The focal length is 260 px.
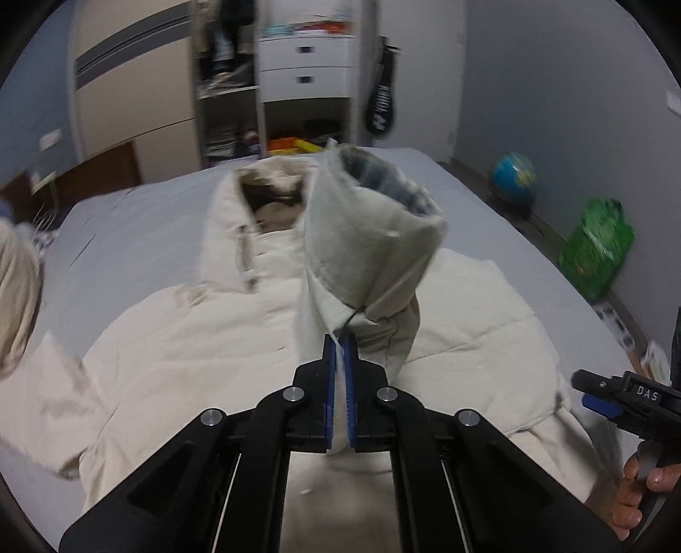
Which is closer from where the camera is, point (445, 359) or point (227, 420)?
point (227, 420)

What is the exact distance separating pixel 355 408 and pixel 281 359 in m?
0.20

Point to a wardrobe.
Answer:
(128,85)

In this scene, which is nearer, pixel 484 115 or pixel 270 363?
pixel 270 363

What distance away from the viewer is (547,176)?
3.714 feet

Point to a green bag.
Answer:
(596,247)

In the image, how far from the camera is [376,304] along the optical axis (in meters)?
0.10

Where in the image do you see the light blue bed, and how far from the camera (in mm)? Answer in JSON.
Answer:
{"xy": [128, 213], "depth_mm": 593}

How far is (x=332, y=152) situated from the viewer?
0.11 meters

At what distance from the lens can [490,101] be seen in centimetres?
138.8

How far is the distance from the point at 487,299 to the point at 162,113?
1631mm

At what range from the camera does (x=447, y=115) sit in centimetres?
177.5

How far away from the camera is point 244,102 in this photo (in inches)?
52.45

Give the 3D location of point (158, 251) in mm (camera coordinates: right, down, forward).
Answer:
(-368, -56, 436)

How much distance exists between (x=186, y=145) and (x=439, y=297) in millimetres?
1499

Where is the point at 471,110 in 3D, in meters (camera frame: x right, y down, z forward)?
(1.069, -1.375, 1.625)

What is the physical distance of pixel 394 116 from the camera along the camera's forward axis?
5.512ft

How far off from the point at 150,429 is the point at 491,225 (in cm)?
66.8

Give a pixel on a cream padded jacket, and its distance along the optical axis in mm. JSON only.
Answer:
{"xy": [192, 362], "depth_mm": 234}

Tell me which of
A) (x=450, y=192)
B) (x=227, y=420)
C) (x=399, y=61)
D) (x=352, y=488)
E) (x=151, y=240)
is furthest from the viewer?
(x=399, y=61)

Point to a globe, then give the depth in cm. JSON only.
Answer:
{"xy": [513, 175], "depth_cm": 107.5}

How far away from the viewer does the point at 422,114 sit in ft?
5.62
